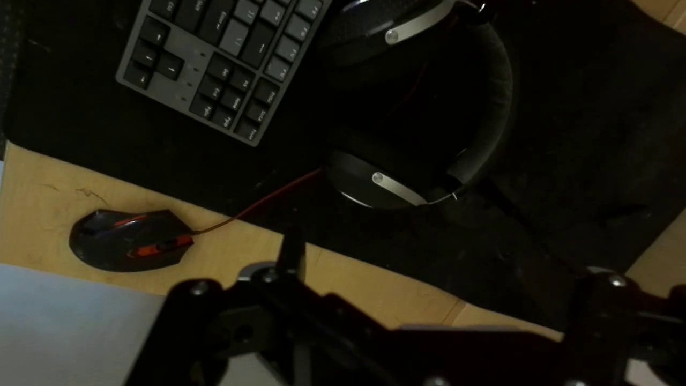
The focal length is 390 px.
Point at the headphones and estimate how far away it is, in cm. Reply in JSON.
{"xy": [387, 43], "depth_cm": 28.2}
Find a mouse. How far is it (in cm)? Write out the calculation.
Location: (122, 242)
Opposite edges: (130, 272), (131, 213)
Size in the image = sqrt((131 - 130)^2 + (272 - 213)^2) = 59 px
Actual size: about 6.2 cm
Distance = focal length * actual size / size in the image = 390 * 6.2 / 59 = 41.0 cm
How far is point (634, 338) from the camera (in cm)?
8.8
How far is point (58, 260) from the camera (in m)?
0.418
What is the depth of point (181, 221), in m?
0.422
